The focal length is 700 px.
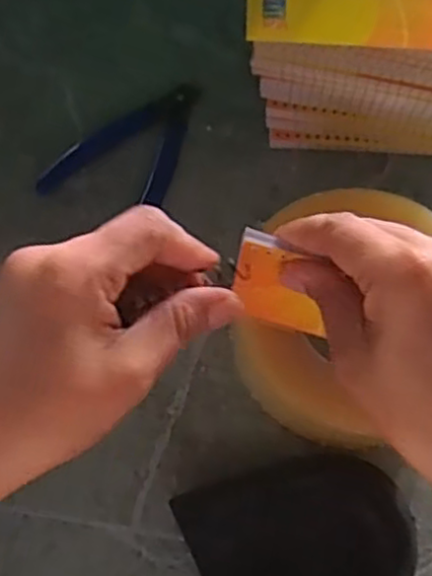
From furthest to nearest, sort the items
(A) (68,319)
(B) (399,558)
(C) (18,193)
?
(C) (18,193) → (B) (399,558) → (A) (68,319)

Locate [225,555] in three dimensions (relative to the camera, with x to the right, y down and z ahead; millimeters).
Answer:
(5, 129, 347)

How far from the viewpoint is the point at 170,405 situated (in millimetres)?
389

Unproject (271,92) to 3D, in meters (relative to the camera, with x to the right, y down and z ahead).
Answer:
(0.035, -0.122, 0.426)

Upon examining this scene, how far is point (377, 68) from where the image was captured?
38.9cm

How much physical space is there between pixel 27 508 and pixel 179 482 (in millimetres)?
79

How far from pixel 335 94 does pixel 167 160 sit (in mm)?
111

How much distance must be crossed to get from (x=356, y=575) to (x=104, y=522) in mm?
129

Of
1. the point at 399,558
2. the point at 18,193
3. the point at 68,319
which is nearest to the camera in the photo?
the point at 68,319

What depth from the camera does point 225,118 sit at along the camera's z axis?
44.8 centimetres

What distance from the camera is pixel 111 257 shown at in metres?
0.24

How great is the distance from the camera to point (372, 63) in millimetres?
387

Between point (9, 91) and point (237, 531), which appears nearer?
point (237, 531)

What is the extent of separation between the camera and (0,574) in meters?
0.36

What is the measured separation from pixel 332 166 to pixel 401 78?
0.07 m

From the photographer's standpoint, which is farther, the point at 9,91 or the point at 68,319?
the point at 9,91

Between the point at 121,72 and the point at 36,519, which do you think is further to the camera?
the point at 121,72

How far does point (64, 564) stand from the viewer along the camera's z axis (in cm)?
36.2

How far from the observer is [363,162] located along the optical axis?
44.3 centimetres

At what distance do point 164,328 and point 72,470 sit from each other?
15.3 centimetres

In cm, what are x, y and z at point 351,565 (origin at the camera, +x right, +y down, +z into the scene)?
(6.6, 13.4, 34.6)

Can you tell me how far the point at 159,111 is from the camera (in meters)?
0.45

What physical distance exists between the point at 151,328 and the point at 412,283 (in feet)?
0.31
